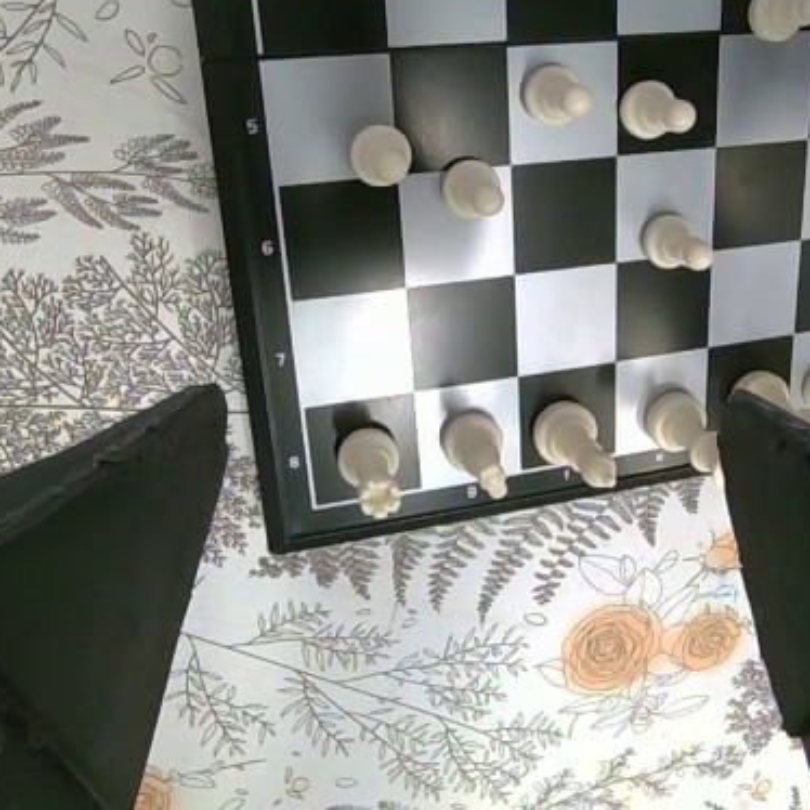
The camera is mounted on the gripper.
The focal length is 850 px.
Which way the cream-white rook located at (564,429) moves to reach the white pawn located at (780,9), left or right in the image: right.
Vertical direction in the photo, the cream-white rook to the white pawn: up.
